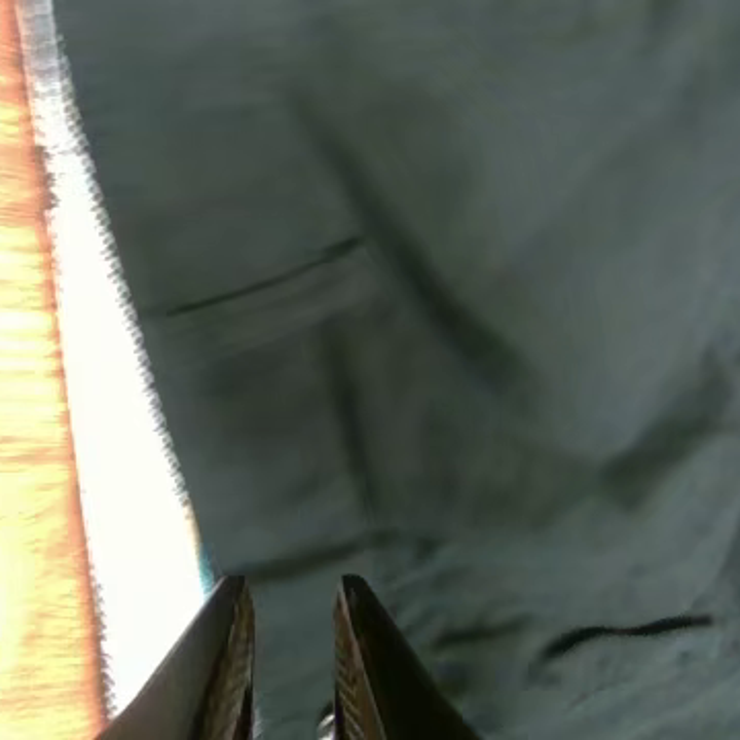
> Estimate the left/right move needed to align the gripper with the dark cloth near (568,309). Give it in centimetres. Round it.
7 centimetres right
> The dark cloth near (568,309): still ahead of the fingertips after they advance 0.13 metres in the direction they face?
nope
